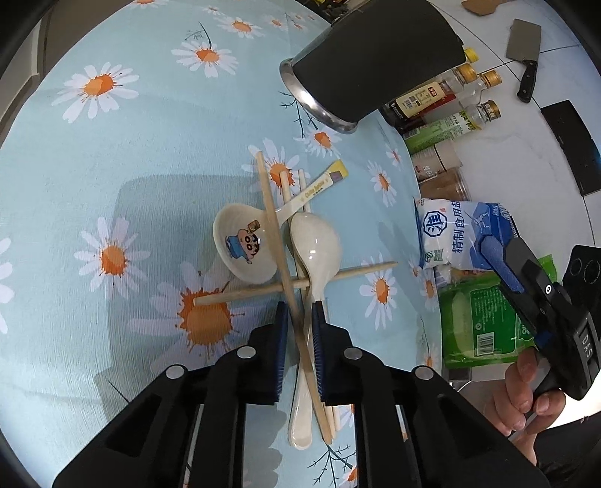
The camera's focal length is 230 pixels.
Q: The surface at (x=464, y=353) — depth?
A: 10.5 in
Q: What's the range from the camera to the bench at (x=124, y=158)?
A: 3.4 in
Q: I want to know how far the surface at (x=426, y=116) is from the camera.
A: 13.3 in
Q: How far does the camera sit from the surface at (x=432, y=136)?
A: 12.6 in
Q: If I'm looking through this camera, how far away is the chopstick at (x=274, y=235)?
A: 5.2 in
